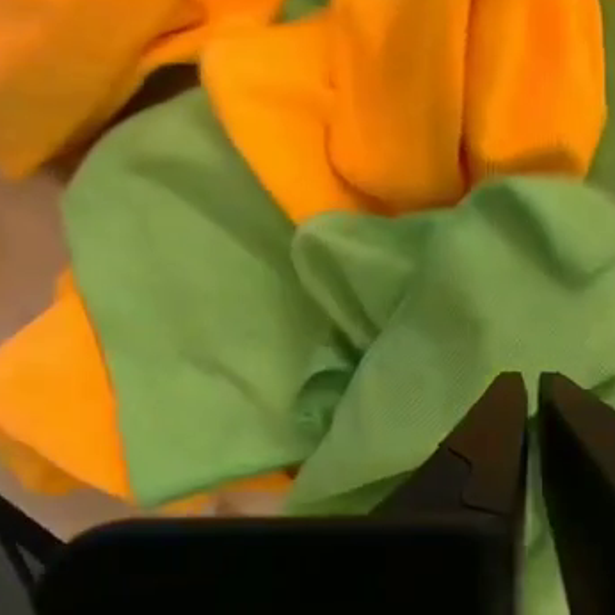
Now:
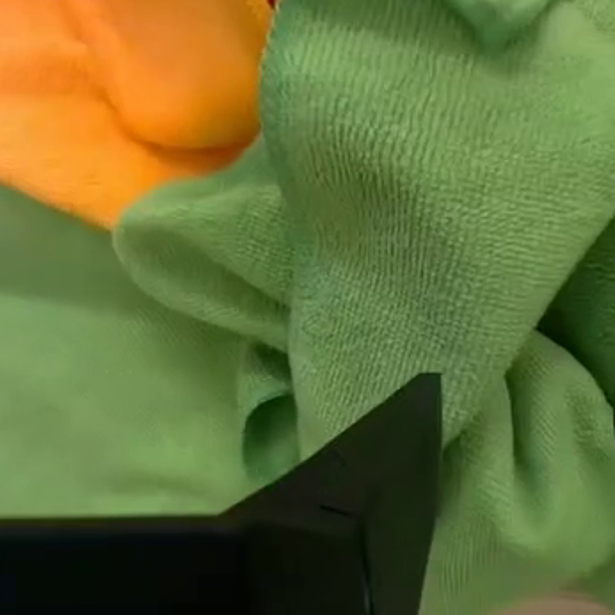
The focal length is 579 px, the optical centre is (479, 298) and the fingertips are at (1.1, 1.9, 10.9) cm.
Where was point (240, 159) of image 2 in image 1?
[392, 219]
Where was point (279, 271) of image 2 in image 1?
[382, 308]
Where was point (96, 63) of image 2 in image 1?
[333, 105]
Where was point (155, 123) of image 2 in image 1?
[349, 165]
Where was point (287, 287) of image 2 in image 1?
[381, 320]
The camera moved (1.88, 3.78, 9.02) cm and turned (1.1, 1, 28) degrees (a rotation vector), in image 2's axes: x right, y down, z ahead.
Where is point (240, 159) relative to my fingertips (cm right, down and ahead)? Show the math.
In image 1: (392, 219)
Lens distortion: small
Without the rotation = (392, 219) rotated by (-1.1, -1, -28) degrees = (358, 282)
Shift in y = 282 - 159 = 123 px
Pixels from centre = 282 - 298 = -16 px
Depth = (focal length * move down - pixels from centre * move ahead) / shift = (579 * 3.78 - (-16) * 9.02) / 123 = (2188.62 - (-144.32)) / 123 = 2332.94 / 123 = 19.0 cm
Right of the camera = (x - centre x) * depth / focal length = (240 - 479) * 19.0 / 579 = -7.8 cm
Down from the camera = (y - centre y) * depth / focal length = (159 - 298) * 19.0 / 579 = -4.6 cm
From the fingertips = (right, down, depth) - fingertips = (-7.8, -4.6, 19.0) - (1.1, 1.9, 10.9) = (-8.9, -6.5, 8.1) cm
Is that point where the fingertips would close? no
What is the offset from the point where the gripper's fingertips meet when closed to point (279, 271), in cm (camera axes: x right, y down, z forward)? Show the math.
In image 1: (382, 308)
Lens distortion: small
Without the rotation = (382, 308) rotated by (-1.1, -1, -28) degrees = (391, 366)
Shift in x = 391 - 279 = 112 px
Pixels from centre = 391 - 479 = -88 px
Depth = (focal length * move right - pixels from centre * move ahead) / shift = (579 * 1.88 - (-88) * 9.02) / 112 = (1088.52 - (-793.76)) / 112 = 1882.28 / 112 = 16.8 cm
Right of the camera = (x - centre x) * depth / focal length = (279 - 479) * 16.8 / 579 = -5.8 cm
Down from the camera = (y - centre y) * depth / focal length = (271 - 298) * 16.8 / 579 = -0.8 cm
From the fingertips = (right, down, depth) - fingertips = (-5.8, -0.8, 16.8) - (1.1, 1.9, 10.9) = (-6.9, -2.7, 5.9) cm
Is that point where the fingertips would close? no
